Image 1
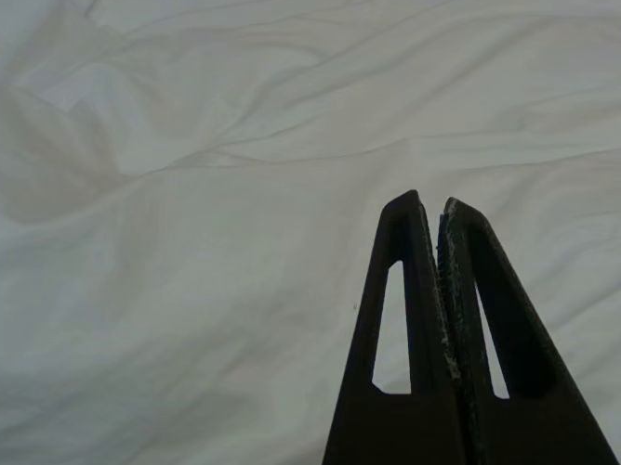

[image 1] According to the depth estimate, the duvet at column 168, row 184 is 17.8 in from the camera.
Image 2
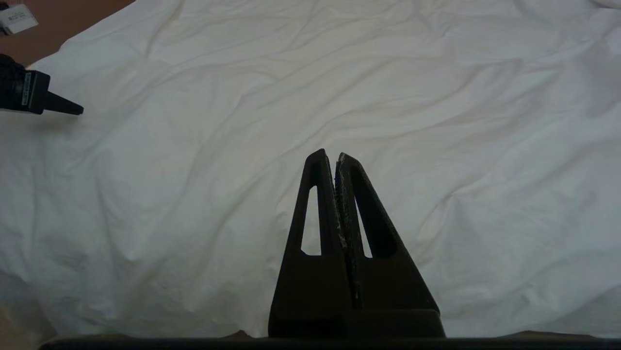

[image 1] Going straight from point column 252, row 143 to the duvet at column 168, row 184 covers 2.7 in.
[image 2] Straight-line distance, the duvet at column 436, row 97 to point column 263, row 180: 12.5 in.
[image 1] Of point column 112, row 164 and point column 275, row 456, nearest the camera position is point column 275, row 456.
